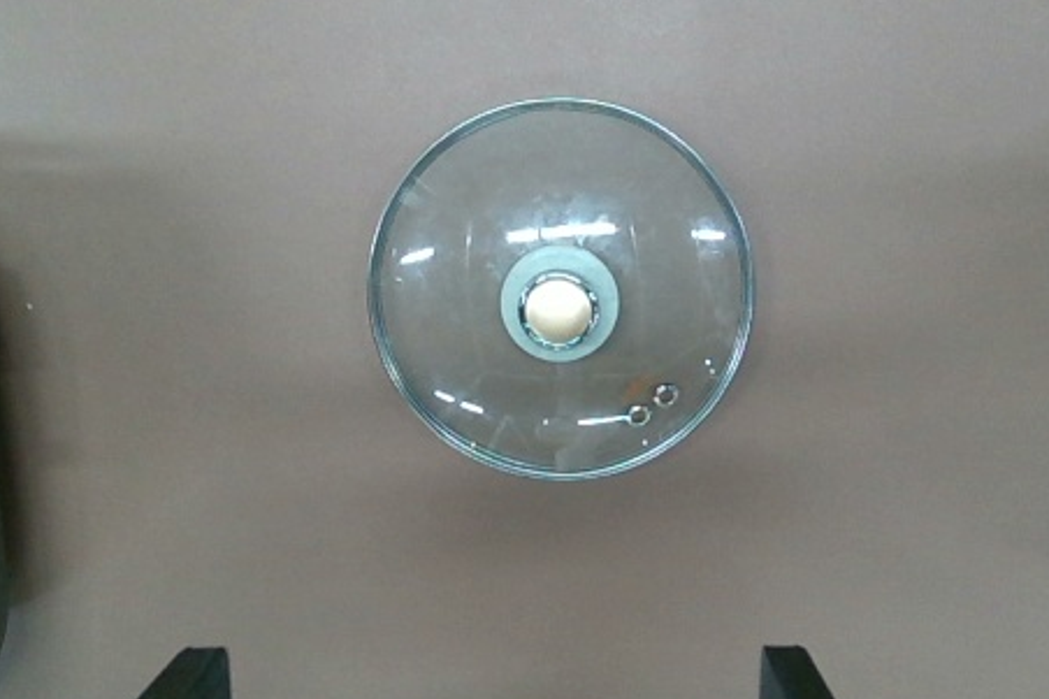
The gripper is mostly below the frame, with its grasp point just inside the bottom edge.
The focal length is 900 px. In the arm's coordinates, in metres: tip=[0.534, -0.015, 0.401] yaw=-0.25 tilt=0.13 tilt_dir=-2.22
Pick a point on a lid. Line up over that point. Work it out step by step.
Lid: at (560, 284)
Where the gripper would land: (567, 309)
Error right in the image ≈ -0.004 m
Error up in the image ≈ 0.013 m
Image right, in the arm's axes = (cos(yaw), sin(yaw)) = (cos(-0.25), sin(-0.25)) = (0.969, -0.247)
Image up, in the arm's axes = (-sin(yaw), cos(yaw)) = (0.247, 0.969)
Move = error right × image right + error up × image up = -0.004 × (0.969, -0.247) + 0.013 × (0.247, 0.969) = (-0.001, 0.014) m
Target = tip + move = (0.534, -0.015) + (-0.001, 0.014) = (0.533, -0.001) m
Length of the move = √((-0.001)² + 0.014²) = 0.014 m
Lined up already (within 0.02 m)? 0.014 < 0.02, so yes
